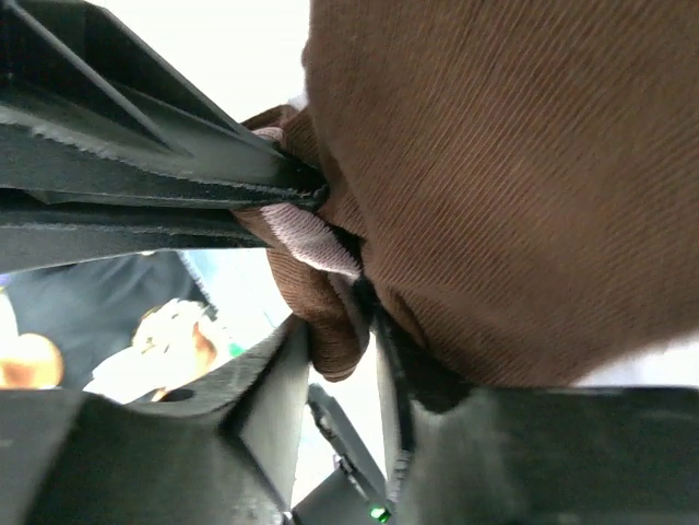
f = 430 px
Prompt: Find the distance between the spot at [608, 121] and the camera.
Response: 5.5 centimeters

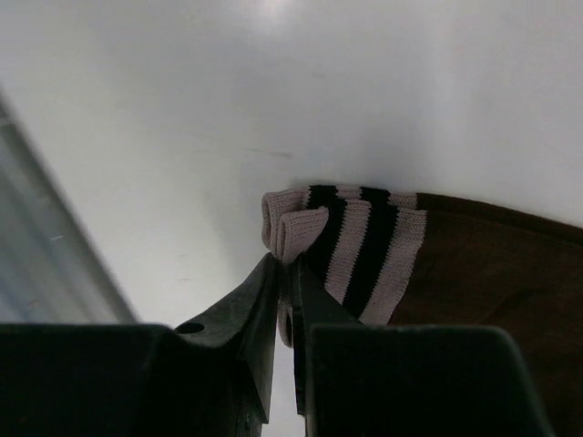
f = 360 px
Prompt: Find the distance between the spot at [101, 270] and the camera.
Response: 19.5 centimeters

